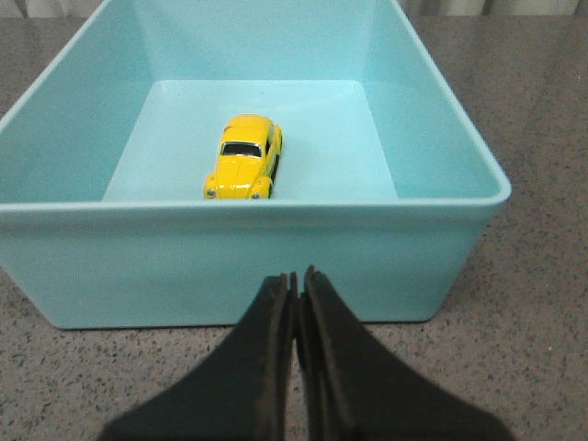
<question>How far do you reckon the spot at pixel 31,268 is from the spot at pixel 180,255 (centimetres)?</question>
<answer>About 7.0cm apart.</answer>
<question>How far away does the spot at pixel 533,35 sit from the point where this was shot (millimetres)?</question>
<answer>That's 594mm.</answer>
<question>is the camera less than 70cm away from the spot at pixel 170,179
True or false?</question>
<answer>true</answer>
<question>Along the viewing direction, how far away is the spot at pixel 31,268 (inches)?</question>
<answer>8.3in or so.</answer>
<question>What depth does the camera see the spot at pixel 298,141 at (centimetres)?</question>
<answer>Maybe 39.8cm.</answer>
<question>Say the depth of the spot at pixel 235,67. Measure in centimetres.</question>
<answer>47.1cm or so.</answer>
